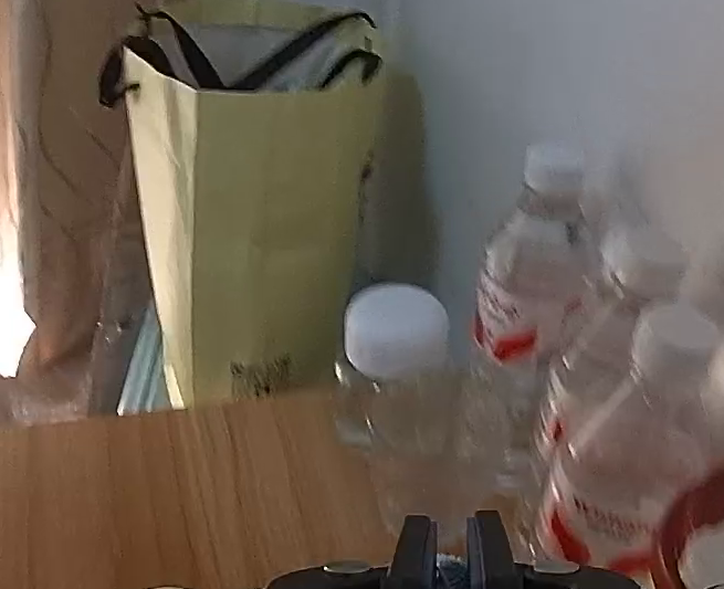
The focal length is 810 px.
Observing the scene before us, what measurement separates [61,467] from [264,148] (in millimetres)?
248

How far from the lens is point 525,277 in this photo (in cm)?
43.1

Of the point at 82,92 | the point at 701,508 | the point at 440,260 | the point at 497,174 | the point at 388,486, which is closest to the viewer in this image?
the point at 701,508

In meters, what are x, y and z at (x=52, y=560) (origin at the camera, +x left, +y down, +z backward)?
(0.185, 0.153, -0.446)

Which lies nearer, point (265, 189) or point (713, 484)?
point (713, 484)

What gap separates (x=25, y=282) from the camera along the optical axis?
2.968ft

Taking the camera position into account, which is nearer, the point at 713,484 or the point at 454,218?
the point at 713,484

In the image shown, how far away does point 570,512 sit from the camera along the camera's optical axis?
0.32 metres

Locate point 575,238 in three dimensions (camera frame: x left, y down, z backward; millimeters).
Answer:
(-113, -31, -430)

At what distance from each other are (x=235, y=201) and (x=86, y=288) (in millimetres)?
497

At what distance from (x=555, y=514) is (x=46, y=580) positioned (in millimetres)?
292

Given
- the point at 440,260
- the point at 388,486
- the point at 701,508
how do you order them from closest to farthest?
the point at 701,508 < the point at 388,486 < the point at 440,260

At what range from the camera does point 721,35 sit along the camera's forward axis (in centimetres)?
32.4

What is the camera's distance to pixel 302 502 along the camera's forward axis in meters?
0.49

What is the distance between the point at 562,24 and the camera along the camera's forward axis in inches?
18.16

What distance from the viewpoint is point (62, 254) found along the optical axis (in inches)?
37.04

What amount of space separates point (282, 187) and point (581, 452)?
1.022 feet

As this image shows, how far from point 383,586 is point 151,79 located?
516 mm

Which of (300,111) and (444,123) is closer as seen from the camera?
(300,111)

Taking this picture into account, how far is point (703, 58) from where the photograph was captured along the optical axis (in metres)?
0.34

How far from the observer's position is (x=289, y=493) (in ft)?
1.63

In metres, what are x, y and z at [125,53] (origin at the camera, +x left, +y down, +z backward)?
(0.177, -0.179, -0.580)

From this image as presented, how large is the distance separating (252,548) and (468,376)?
0.16 meters
